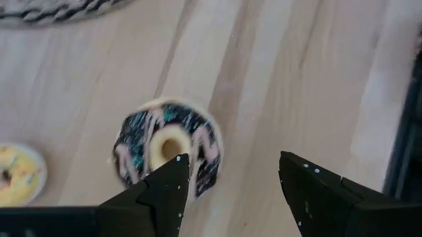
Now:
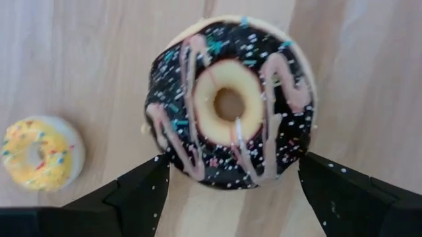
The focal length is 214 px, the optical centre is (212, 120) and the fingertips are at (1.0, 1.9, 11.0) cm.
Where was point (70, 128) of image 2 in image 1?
[39, 156]
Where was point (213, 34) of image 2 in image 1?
[167, 110]
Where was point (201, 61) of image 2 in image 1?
[158, 124]
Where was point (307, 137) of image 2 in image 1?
[214, 177]
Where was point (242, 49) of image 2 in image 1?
[183, 121]
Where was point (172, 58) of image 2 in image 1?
[140, 119]
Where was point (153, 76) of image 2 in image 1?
[124, 128]
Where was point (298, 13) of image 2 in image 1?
[215, 96]
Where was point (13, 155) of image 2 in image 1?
out of view
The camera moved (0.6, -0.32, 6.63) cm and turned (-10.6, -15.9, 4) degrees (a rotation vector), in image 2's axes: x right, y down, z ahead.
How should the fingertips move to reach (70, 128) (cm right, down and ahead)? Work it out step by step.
In image 1: (39, 156)
Lens distortion: small
Corrected for the turn = (39, 156) rotated by (10.6, 15.9, -4) degrees = (124, 122)
Shift in x = 124 − 70 = 54 px
Pixels from centre = 124 − 212 = -88 px
Depth = (focal length × move right − pixels from centre × move ahead) ÷ shift = (214 × 0.6 − (-88) × 6.63) ÷ 54 = (128.4 − (-583.44)) ÷ 54 = 711.84 ÷ 54 = 13.2 cm
Right of the camera = (x − centre x) × depth ÷ focal length = (70 − 212) × 13.2 ÷ 214 = -8.8 cm
Down from the camera = (y − centre y) × depth ÷ focal length = (128 − 120) × 13.2 ÷ 214 = 0.5 cm
Offset = (right, down, depth) − fingertips = (-8.8, 0.5, 13.2) − (1.0, 1.9, 11.0) = (-9.8, -1.4, 2.2) cm
Between the fingers? no
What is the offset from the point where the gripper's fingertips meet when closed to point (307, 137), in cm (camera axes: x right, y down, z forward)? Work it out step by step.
In image 1: (214, 177)
Lens distortion: small
Corrected for the turn = (214, 177) rotated by (10.6, 15.9, -4) degrees = (277, 135)
Shift in x = 277 − 307 = -30 px
Pixels from centre = 277 − 212 = 65 px
Depth = (focal length × move right − pixels from centre × move ahead) ÷ shift = (214 × 0.6 − 65 × 6.63) ÷ (-30) = (128.4 − 430.95) ÷ (-30) = -302.55 ÷ (-30) = 10.1 cm
Right of the camera = (x − centre x) × depth ÷ focal length = (307 − 212) × 10.1 ÷ 214 = 4.5 cm
Down from the camera = (y − centre y) × depth ÷ focal length = (137 − 120) × 10.1 ÷ 214 = 0.8 cm
Offset = (right, down, depth) − fingertips = (4.5, 0.8, 10.1) − (1.0, 1.9, 11.0) = (3.5, -1.1, -0.9) cm
Between the fingers? maybe
